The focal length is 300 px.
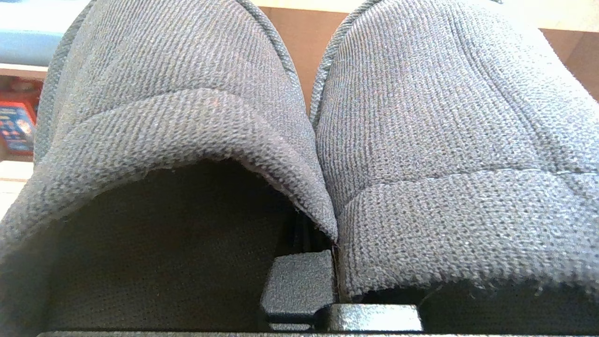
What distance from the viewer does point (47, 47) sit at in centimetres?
67.2
